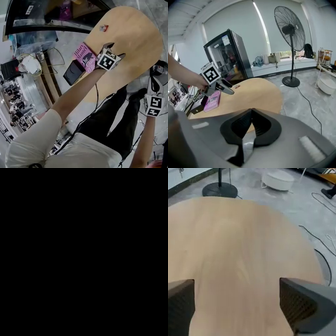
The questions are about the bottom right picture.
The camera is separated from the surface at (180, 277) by 7.4 in.
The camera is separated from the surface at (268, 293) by 8.5 in.
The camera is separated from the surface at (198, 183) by 41.6 in.
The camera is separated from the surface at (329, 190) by 62.5 in.
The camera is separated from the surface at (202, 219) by 10.5 in.
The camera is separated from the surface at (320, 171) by 66.9 in.
